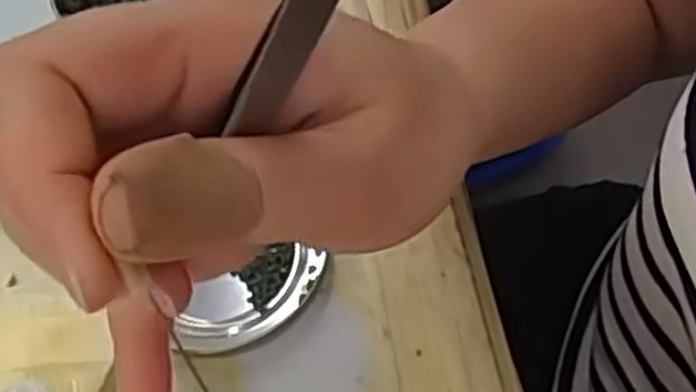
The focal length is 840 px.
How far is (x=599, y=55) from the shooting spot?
0.327 m

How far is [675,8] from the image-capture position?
1.138 feet

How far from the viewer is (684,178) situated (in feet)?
0.788

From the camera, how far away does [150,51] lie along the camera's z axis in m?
0.153

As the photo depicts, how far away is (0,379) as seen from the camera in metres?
0.249

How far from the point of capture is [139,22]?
15.4 cm

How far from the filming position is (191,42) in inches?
6.17

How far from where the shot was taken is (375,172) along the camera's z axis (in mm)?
174

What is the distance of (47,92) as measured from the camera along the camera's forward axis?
0.143m
